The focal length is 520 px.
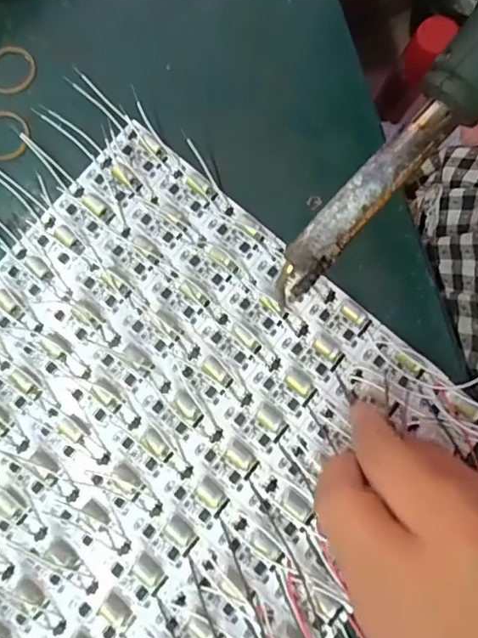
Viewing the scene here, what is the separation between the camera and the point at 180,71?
27.5 centimetres

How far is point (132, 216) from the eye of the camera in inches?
10.74

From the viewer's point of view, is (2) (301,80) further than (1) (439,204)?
No

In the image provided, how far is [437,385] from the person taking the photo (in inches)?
10.55

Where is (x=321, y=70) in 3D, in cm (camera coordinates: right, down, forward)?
(4.6, -13.9, 27.1)

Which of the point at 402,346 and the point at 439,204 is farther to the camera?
the point at 439,204

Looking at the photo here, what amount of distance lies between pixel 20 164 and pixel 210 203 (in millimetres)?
107

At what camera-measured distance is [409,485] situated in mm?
201

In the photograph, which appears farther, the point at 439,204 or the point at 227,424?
the point at 439,204

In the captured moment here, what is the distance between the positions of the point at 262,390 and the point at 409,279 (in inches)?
3.79

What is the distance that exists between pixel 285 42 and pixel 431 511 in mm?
238

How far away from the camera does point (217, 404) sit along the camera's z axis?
27.1cm

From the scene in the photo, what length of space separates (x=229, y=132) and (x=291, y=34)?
6.9 centimetres

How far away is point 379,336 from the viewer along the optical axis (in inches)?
10.71

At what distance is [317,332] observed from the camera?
27.2 centimetres

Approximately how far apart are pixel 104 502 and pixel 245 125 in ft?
0.68

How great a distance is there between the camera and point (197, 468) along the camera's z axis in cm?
27.0

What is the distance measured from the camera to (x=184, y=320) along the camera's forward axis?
27.2 cm

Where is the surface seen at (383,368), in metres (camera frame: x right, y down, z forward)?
(0.072, 0.023, 0.270)

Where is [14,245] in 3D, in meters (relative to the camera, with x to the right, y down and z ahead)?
(-0.121, -0.040, 0.272)

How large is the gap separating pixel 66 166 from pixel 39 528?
0.18 metres
